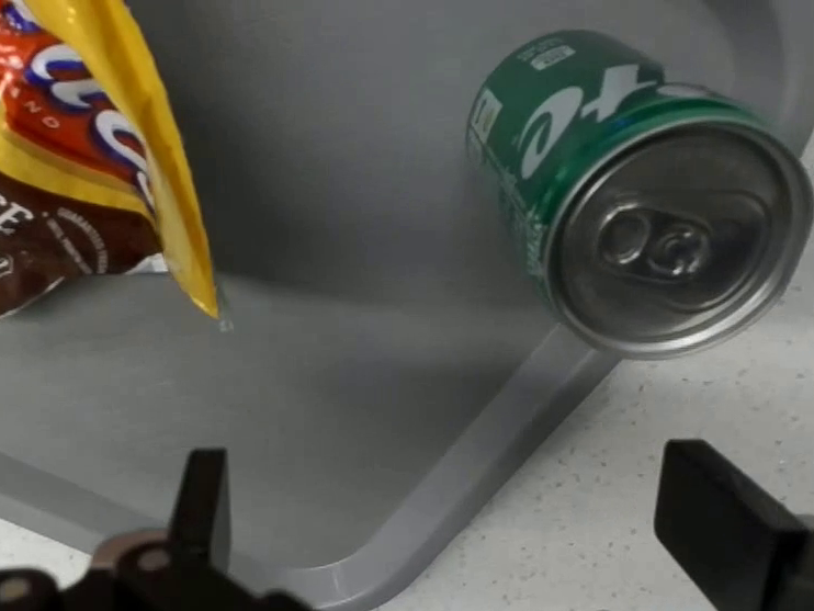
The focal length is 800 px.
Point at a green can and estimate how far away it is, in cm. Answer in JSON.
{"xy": [654, 190], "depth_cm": 16.3}
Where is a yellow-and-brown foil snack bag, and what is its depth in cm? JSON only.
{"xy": [10, 97], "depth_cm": 21.4}
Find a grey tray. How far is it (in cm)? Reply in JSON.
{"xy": [391, 376], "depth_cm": 30.8}
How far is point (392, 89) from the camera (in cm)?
25.2
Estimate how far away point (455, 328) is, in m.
0.297
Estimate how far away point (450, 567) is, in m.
0.364
